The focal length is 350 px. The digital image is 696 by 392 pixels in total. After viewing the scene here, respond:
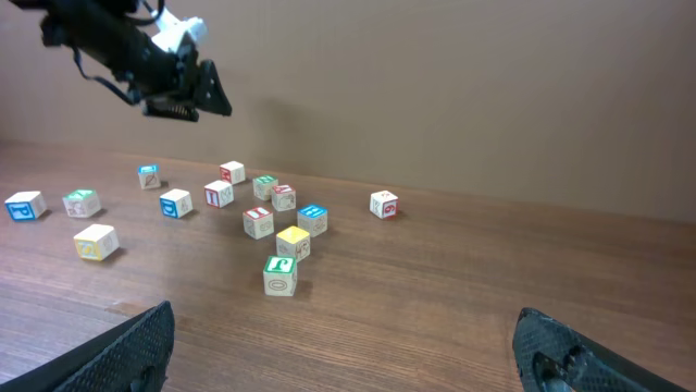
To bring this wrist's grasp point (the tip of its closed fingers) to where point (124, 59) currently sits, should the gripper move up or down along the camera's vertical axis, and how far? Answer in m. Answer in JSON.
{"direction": "up", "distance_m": 0.179}

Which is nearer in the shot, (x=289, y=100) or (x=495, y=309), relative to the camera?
(x=495, y=309)

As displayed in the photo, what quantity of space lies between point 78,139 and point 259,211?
577 mm

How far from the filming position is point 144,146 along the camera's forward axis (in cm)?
73.1

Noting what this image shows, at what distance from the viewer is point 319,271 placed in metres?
0.406

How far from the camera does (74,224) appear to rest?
47.9 cm

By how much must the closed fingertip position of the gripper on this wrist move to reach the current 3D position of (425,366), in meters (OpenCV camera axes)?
(0.068, 0.109, 0.201)

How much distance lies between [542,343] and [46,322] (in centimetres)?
40.9

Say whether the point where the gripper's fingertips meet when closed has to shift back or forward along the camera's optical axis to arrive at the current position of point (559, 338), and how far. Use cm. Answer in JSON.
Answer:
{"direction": "back", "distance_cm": 1.8}

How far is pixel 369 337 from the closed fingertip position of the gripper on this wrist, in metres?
0.248

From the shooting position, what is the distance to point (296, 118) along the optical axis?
0.626m

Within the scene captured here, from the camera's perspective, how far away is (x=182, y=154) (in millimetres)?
717

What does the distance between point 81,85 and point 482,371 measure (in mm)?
851

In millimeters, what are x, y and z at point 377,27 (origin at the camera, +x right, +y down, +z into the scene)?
(50, -253, 533)

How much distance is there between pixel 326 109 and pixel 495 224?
32.9 centimetres

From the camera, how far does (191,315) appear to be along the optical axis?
33.8cm

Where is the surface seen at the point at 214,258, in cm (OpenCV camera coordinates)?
(-15.5, 7.6, 42.1)

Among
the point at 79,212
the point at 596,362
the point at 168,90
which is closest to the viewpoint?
the point at 596,362

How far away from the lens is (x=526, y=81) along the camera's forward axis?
0.515m

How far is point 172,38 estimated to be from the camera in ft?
1.390

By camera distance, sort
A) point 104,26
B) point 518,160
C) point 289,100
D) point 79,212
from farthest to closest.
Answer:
point 289,100
point 518,160
point 79,212
point 104,26

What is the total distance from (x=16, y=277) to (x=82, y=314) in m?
0.116

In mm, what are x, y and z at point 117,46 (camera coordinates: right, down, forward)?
(-234, -153, 360)

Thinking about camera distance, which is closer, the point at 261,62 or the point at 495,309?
the point at 495,309

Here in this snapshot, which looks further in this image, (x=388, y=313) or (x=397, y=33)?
(x=397, y=33)

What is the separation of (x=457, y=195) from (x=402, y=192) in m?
0.093

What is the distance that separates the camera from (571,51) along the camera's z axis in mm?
486
